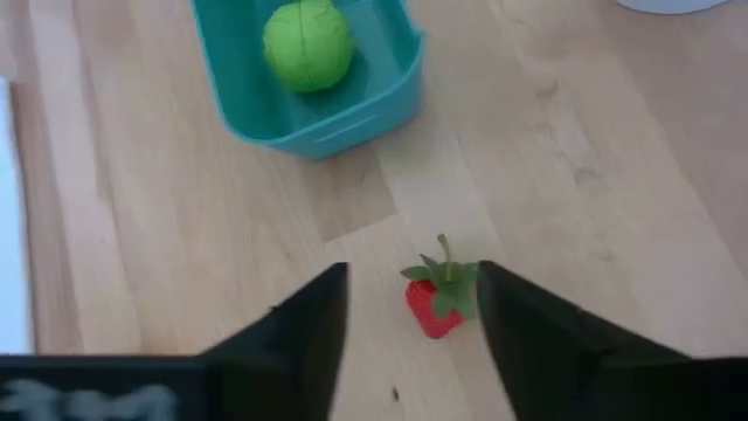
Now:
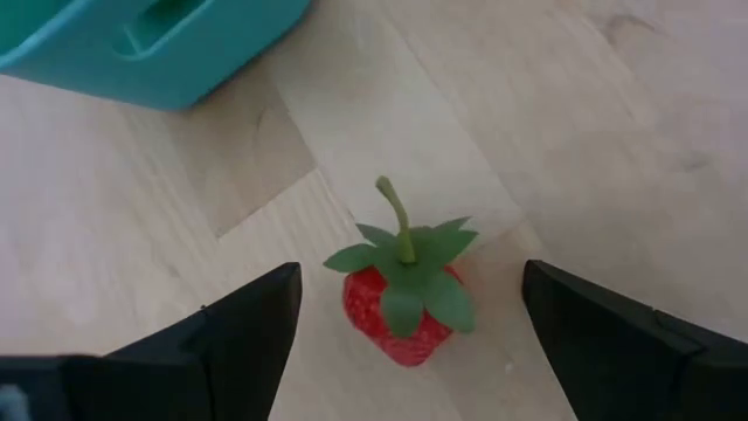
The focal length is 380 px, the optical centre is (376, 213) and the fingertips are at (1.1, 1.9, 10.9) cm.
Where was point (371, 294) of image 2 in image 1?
[425, 294]
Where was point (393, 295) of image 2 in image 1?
[438, 297]
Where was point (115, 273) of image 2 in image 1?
[248, 250]
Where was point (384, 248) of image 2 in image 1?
[436, 271]
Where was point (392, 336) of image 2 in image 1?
[431, 318]
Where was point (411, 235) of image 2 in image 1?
[450, 266]
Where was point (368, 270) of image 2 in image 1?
[426, 281]
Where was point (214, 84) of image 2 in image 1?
[341, 153]
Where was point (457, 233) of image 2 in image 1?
[472, 270]
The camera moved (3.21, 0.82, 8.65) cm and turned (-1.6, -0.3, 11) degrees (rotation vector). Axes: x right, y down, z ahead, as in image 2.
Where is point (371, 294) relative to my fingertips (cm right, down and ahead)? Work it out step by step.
Same point in image 1: (425, 294)
Lens distortion: small
Corrected for the turn = (425, 294) rotated by (1.6, 0.3, -11) degrees = (440, 272)
Parallax in x = 440 − 371 = 69 px
Pixels from centre = 440 − 376 = 64 px
Depth = (focal length × move right − pixels from centre × move ahead) ÷ parallax = (380 × 3.21 − 64 × 8.65) ÷ 69 = (1219.8 − 553.6) ÷ 69 = 666.2 ÷ 69 = 9.7 cm
Right of the camera = (x − centre x) × depth ÷ focal length = (371 − 376) × 9.7 ÷ 380 = -0.1 cm
Down from the camera = (y − centre y) × depth ÷ focal length = (294 − 213) × 9.7 ÷ 380 = 2.1 cm
From the fingertips = (right, down, depth) − fingertips = (-0.1, 2.1, 9.7) − (1.1, 1.9, 10.9) = (-1.2, 0.2, -1.2) cm
Between the fingers? yes
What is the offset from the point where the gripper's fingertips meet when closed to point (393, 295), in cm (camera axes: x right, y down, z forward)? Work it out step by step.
Same point in image 1: (438, 297)
Lens distortion: small
Corrected for the turn = (438, 297) rotated by (1.6, 0.3, -11) degrees = (454, 273)
Parallax in x = 454 − 393 = 61 px
Pixels from centre = 454 − 376 = 78 px
Depth = (focal length × move right − pixels from centre × move ahead) ÷ parallax = (380 × 3.21 − 78 × 8.65) ÷ 61 = (1219.8 − 674.7) ÷ 61 = 545.1 ÷ 61 = 8.9 cm
Right of the camera = (x − centre x) × depth ÷ focal length = (393 − 376) × 8.9 ÷ 380 = 0.4 cm
Down from the camera = (y − centre y) × depth ÷ focal length = (295 − 213) × 8.9 ÷ 380 = 1.9 cm
From the fingertips = (right, down, depth) − fingertips = (0.4, 1.9, 8.9) − (1.1, 1.9, 10.9) = (-0.7, 0.0, -2.0) cm
Between the fingers? yes
